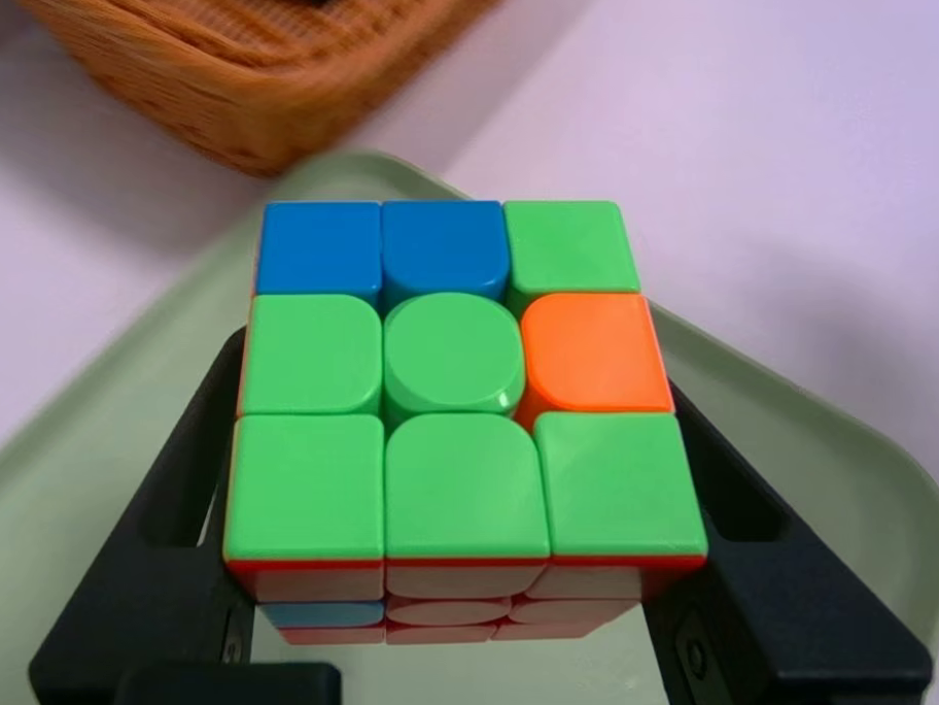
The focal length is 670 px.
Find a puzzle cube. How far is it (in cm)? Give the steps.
Pixel: (453, 351)
Edges: (384, 364), (522, 348)
Apparent size = √((522 − 384)² + (364 − 348)²) = 139 px
Real size ≈ 1.9 cm
Distance from the camera = focal length × real size ÷ apparent size = 670 × 1.9 ÷ 139 = 9.2 cm
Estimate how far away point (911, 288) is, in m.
0.27
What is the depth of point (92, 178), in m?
0.28
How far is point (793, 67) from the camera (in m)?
0.34
